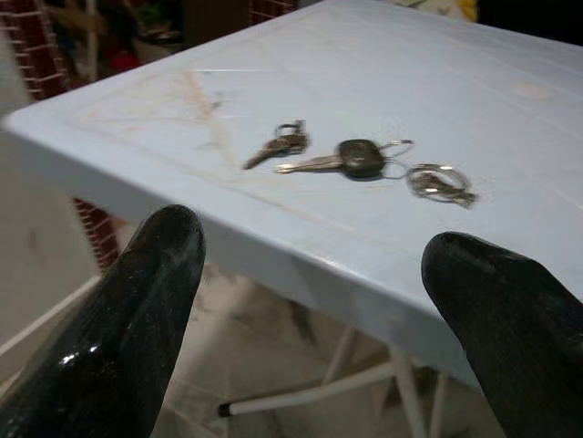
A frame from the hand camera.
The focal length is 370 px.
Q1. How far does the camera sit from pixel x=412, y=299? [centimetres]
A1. Approx. 17.7 cm.

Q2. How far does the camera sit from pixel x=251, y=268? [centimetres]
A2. Approx. 21.6 cm.

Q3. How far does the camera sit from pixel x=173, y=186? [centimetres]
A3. Approx. 22.9 cm.

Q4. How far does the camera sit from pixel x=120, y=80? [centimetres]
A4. Approx. 34.2 cm.

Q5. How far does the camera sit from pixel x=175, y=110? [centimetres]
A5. Approx. 30.6 cm.

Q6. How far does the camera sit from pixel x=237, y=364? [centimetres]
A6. Approx. 86.5 cm.

